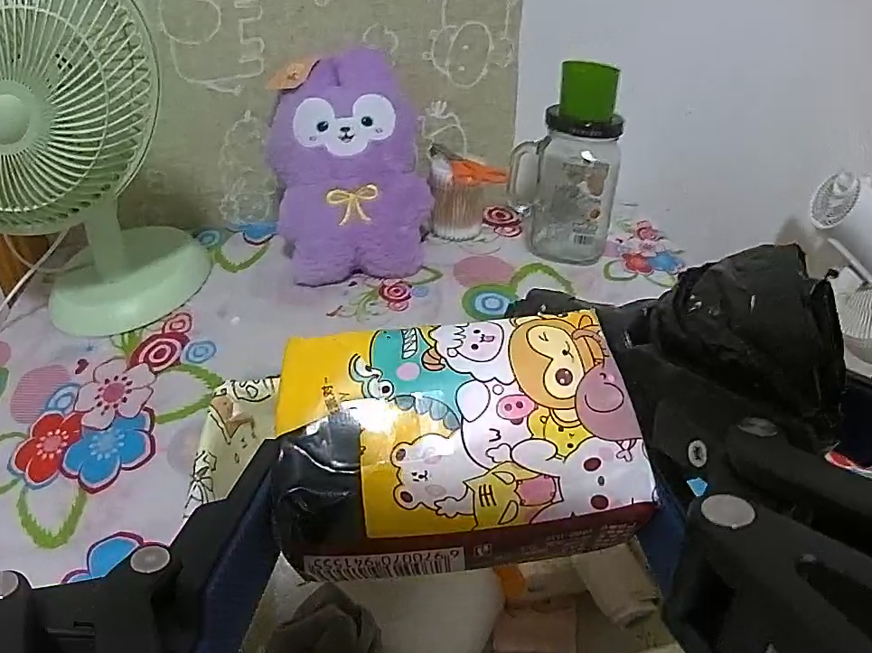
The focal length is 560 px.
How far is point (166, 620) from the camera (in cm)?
6.3
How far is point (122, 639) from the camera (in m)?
0.053
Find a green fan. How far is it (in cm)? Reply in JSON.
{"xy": [31, 70], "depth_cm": 25.2}
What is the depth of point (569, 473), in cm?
10.0
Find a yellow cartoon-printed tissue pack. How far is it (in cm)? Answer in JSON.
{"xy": [433, 449], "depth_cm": 10.3}
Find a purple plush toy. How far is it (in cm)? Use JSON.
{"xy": [342, 135], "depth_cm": 46.0}
